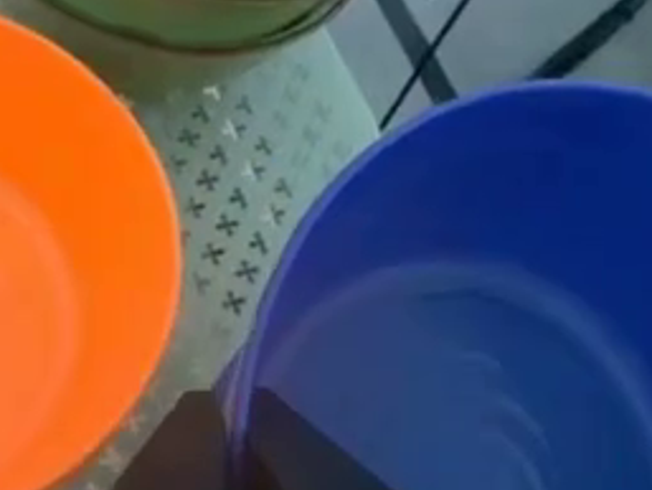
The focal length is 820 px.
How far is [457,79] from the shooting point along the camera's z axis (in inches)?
54.54

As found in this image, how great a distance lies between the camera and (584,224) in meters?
0.158

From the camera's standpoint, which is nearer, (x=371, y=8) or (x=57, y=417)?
(x=57, y=417)

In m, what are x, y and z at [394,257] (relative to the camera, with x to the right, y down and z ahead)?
(0.011, 0.002, 0.150)

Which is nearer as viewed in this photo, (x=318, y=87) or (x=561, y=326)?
(x=561, y=326)

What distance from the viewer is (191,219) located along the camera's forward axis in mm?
237

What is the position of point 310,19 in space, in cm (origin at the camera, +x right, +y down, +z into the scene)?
(-0.5, -5.5, 20.8)

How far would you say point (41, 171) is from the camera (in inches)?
7.69

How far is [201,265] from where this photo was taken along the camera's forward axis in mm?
231

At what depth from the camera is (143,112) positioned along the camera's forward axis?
0.247 metres

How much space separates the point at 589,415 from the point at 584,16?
5.003ft

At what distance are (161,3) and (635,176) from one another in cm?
10.5

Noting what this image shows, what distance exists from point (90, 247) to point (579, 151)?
0.111m

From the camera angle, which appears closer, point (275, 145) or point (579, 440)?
point (579, 440)

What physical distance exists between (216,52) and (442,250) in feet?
0.275

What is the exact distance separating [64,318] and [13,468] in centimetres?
4.3

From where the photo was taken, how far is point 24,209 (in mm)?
203

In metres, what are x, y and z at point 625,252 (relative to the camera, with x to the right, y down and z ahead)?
(0.052, 0.002, 0.161)

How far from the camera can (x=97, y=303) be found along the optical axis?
19.6 cm

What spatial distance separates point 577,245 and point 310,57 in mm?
151

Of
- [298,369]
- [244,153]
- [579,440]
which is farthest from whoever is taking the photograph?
[244,153]

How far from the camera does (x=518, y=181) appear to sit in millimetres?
150

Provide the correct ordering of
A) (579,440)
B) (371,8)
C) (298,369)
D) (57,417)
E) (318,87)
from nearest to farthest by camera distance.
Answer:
(298,369)
(579,440)
(57,417)
(318,87)
(371,8)
